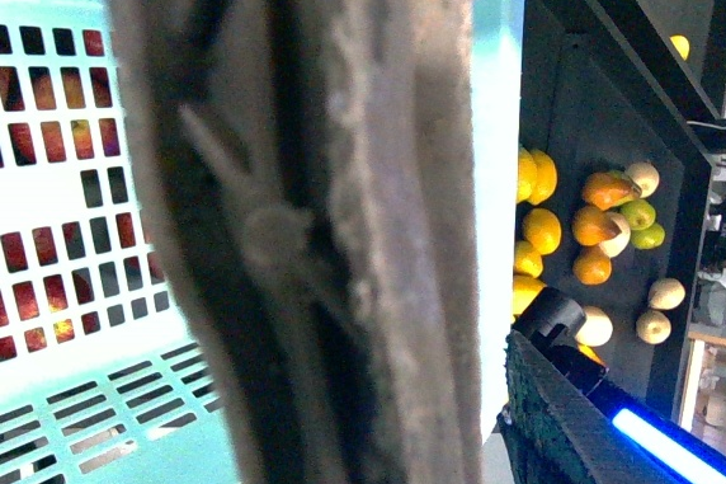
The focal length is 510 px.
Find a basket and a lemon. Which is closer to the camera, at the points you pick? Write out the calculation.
Basket: pixel (114, 438), depth ~ 24.0 cm
Lemon: pixel (540, 226), depth ~ 85.0 cm
Compare the depths: 24.0 < 85.0
Closer to the camera: basket
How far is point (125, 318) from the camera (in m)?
0.304
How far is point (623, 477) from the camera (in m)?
0.064
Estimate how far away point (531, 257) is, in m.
0.844
